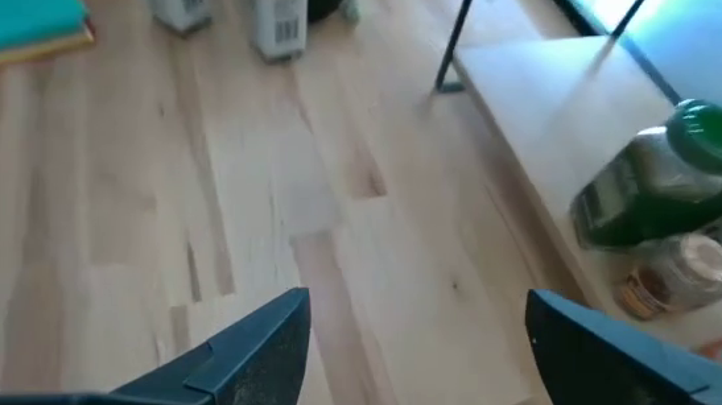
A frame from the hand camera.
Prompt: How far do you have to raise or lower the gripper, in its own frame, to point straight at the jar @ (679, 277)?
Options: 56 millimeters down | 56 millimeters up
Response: 56 millimeters down

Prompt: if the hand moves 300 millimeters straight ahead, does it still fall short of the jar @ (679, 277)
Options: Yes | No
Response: No

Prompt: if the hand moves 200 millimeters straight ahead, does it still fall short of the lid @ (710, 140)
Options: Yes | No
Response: No

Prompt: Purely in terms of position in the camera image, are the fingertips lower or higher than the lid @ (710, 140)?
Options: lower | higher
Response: lower

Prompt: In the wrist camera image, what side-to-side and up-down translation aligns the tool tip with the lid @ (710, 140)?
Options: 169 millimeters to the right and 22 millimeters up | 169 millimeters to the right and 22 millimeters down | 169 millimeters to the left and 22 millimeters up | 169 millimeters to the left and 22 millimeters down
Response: 169 millimeters to the right and 22 millimeters up

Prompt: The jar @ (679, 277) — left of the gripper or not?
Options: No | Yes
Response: No

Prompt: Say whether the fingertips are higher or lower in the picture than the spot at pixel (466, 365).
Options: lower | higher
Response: higher

